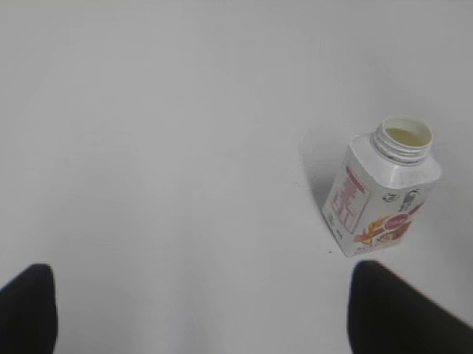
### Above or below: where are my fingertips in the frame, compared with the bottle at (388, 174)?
below

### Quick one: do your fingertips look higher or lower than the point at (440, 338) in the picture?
higher

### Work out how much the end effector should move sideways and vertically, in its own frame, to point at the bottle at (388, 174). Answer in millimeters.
right 132 millimeters / down 53 millimeters

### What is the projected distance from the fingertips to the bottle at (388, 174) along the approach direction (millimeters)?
209 millimeters

